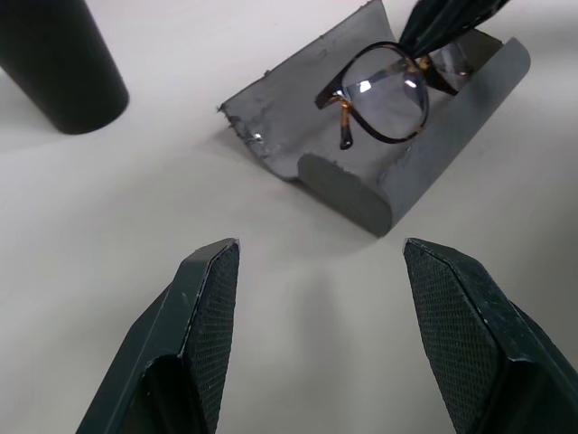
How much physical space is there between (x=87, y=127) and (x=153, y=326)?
243 millimetres

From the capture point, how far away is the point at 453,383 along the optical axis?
0.074 metres

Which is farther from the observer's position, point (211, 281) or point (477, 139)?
point (477, 139)

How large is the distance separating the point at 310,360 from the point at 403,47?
0.158 meters

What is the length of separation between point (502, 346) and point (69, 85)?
0.273m

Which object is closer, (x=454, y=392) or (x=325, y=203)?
(x=454, y=392)

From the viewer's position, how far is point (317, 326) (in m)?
0.147

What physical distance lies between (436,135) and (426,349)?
4.58 inches

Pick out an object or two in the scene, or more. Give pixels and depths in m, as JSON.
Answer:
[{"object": "open case", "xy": [362, 180], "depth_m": 0.158}]

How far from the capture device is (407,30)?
178mm

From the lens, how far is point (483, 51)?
0.717 feet

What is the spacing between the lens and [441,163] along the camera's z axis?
178 millimetres

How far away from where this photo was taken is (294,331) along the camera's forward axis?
5.74 inches

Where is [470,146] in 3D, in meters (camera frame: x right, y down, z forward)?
(0.104, -0.042, 0.204)

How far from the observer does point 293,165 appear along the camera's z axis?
21.1 cm

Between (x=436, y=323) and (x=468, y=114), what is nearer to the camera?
(x=436, y=323)

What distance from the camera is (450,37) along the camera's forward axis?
173 mm

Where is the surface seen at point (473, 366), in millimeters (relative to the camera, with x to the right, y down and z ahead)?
(35, 28, 66)
